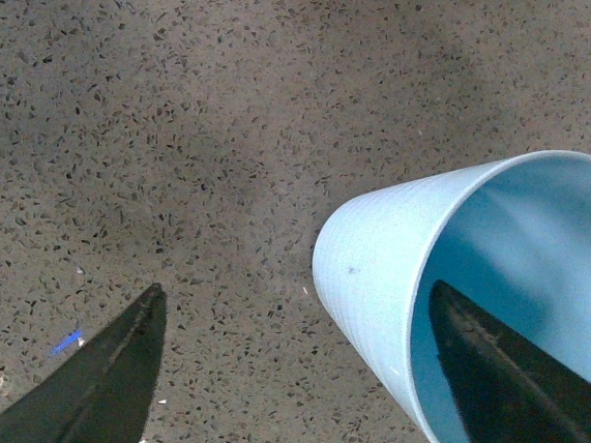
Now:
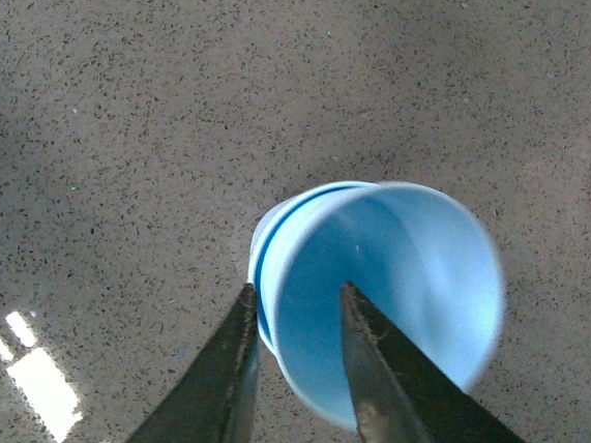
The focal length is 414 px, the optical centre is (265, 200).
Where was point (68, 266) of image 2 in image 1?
out of view
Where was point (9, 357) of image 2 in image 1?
out of view
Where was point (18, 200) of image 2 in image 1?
out of view
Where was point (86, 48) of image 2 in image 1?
out of view
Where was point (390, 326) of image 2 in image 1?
on the gripper
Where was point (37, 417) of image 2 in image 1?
out of view
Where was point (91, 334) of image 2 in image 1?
out of view
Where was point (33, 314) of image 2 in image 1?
out of view
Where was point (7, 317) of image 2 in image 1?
out of view
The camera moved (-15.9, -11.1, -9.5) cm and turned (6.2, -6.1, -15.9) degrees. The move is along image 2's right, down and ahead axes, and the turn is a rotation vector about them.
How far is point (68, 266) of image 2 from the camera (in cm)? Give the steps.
In image 1: out of view, so can't triangulate
Depth by eye ≈ 21.3 cm
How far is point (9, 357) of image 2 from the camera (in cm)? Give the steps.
In image 1: out of view, so can't triangulate
Depth by eye ≈ 20.7 cm
